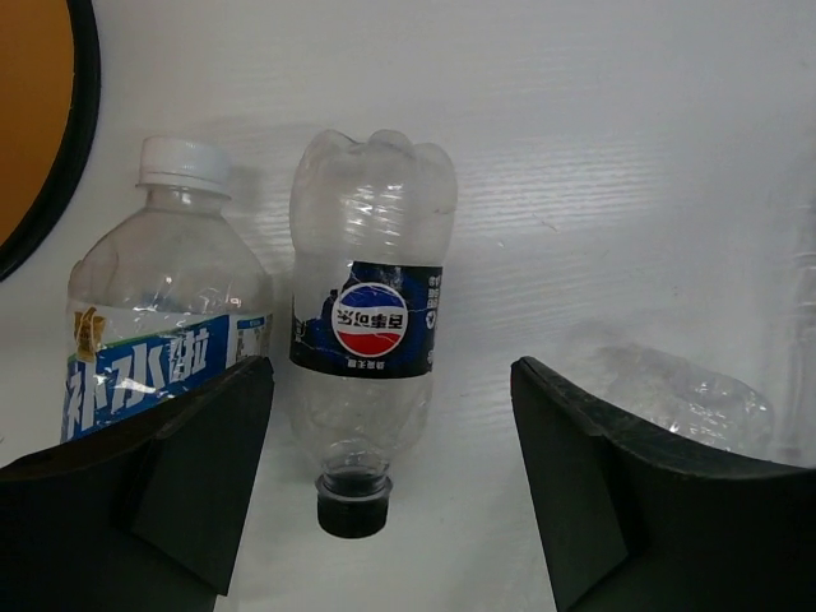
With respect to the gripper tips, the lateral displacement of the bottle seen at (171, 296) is 2.8 inches left.
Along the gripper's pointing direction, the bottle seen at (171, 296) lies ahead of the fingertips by 0.9 inches.
